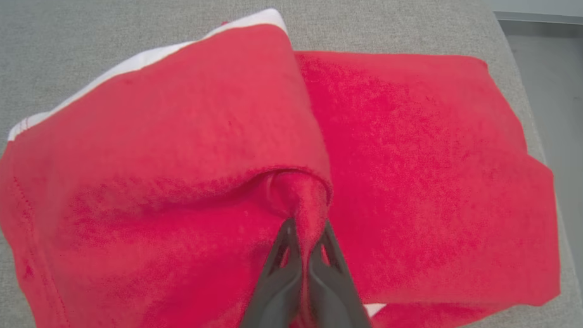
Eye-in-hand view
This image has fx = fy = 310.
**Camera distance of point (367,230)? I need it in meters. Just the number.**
0.151

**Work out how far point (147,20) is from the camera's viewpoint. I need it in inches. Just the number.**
9.5

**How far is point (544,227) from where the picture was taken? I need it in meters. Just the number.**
0.155

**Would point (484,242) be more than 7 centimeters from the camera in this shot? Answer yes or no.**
Yes.

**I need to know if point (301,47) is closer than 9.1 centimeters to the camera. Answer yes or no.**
No.

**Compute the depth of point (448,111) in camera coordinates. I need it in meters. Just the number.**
0.167

